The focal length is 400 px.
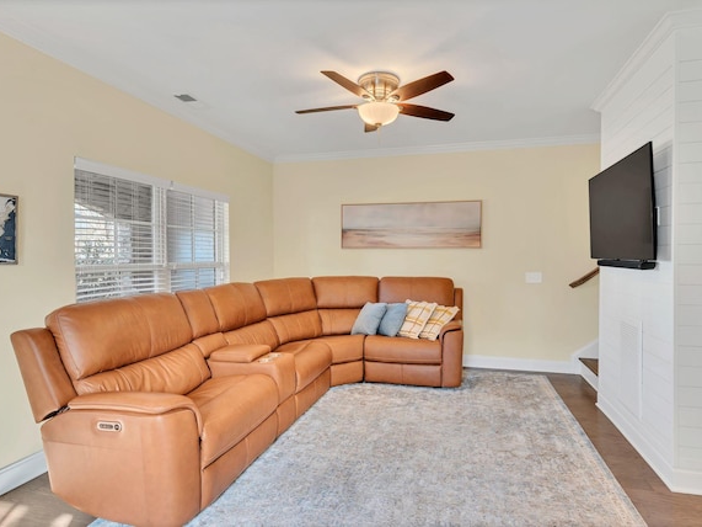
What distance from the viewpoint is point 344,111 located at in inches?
149

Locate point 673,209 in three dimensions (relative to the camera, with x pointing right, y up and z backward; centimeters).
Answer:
(188, 31, -228)

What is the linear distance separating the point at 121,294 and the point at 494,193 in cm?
409

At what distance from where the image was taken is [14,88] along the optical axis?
2.44 meters

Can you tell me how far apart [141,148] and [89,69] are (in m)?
0.67

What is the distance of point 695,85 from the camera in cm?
221

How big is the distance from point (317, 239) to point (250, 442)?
336cm

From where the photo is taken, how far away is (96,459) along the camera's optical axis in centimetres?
192

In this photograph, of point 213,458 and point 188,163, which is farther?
point 188,163

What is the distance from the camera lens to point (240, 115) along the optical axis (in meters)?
3.87

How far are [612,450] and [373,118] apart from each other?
2854mm

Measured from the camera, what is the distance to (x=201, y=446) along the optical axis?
2022 millimetres

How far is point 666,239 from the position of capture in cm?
235

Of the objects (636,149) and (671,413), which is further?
(636,149)

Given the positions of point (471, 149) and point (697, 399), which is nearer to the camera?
point (697, 399)

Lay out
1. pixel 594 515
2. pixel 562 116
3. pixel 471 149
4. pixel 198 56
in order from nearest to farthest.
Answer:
pixel 594 515 < pixel 198 56 < pixel 562 116 < pixel 471 149

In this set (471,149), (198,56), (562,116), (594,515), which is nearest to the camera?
(594,515)

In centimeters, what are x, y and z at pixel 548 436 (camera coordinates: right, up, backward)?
(146, -127, -290)

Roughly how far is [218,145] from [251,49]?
1.98 meters

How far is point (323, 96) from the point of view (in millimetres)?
3366

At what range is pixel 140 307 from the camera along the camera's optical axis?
2.62 m

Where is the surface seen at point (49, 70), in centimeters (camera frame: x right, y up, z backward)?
(-198, 126, -264)

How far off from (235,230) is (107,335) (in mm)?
2584
